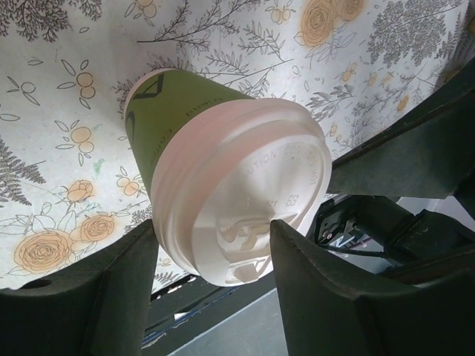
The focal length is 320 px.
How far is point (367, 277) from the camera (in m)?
0.079
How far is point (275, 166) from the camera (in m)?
0.134
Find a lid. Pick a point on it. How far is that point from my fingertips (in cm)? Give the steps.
Where the fingertips would meet: at (215, 221), depth ≈ 14.9 cm
Lid: at (259, 183), depth ≈ 13.3 cm
Forward = object depth - fingertip depth = 13.3 - 14.9 = -1.6 cm
Right of the fingertips ≈ 1.8 cm
Down from the fingertips ≈ -1.8 cm
Straight-line distance = √(forward² + right² + down²) = √((-1.6)² + 1.8² + (-1.8)²) = 3.0 cm
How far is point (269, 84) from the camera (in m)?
0.276
